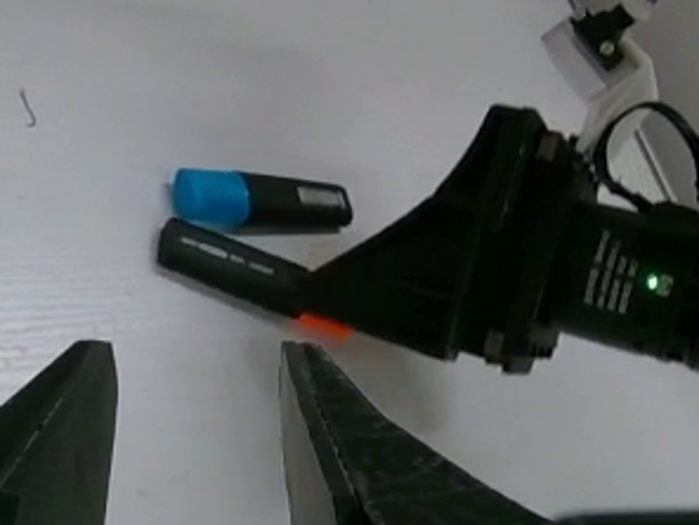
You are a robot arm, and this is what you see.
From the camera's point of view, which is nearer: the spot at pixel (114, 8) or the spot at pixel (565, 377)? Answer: Pretty sure it's the spot at pixel (114, 8).
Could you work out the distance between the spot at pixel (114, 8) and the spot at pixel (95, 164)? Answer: Straight line: 9.8 cm.
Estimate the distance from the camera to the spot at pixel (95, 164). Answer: Maybe 40.4 cm.
